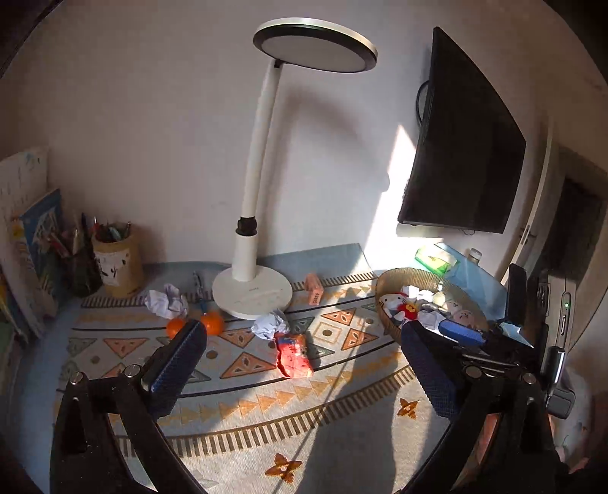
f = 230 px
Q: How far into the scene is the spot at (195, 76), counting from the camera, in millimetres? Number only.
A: 296
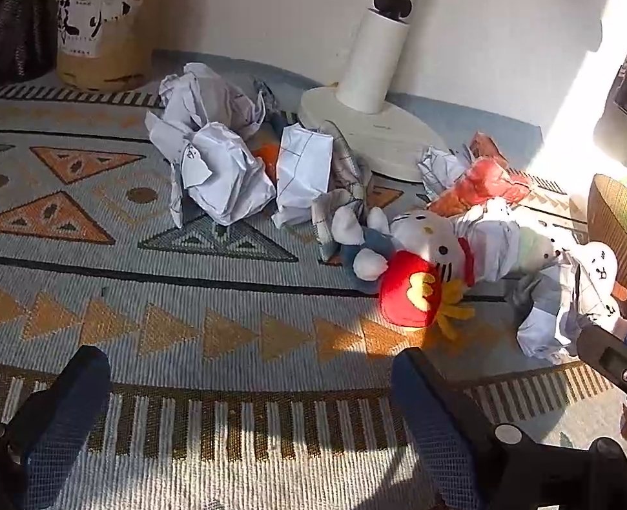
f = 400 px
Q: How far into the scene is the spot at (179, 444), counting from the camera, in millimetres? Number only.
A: 131
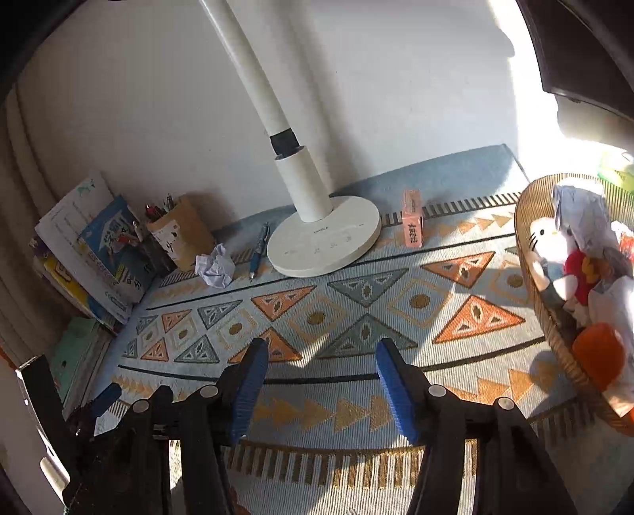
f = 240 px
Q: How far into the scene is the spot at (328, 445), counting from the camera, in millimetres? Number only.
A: 149
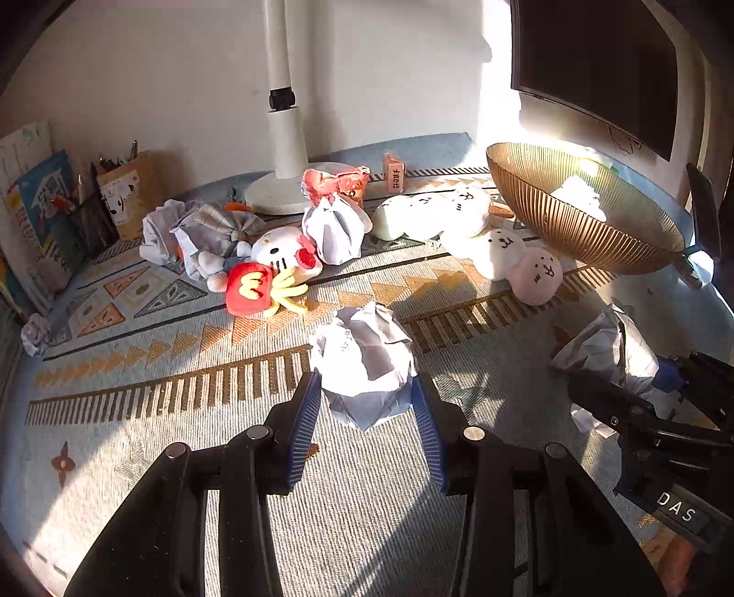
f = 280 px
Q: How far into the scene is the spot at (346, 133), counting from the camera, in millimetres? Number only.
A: 404
